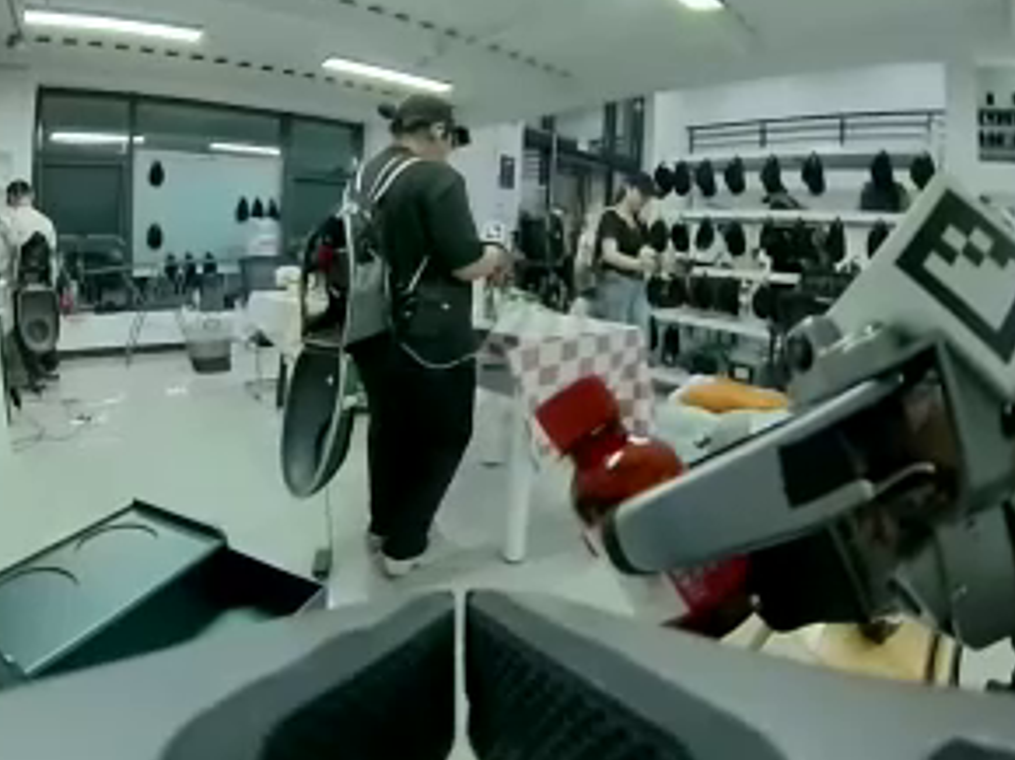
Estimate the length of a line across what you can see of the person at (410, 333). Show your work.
True size ≈ 36.6 cm
Endpoints: (346, 330), (475, 337)
Size in pixels = √((475 − 346)² + (337 − 330)²) = 129 px
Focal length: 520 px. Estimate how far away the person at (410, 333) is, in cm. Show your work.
Depth = focal length × true size / size in pixels = 520 × 36.6 / 129 = 147.5 cm
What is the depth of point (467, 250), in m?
1.425
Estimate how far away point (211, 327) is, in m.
4.111
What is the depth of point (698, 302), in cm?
360.4
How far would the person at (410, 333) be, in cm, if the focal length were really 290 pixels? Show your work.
Depth = focal length × true size / size in pixels = 290 × 36.6 / 129 = 82.3 cm
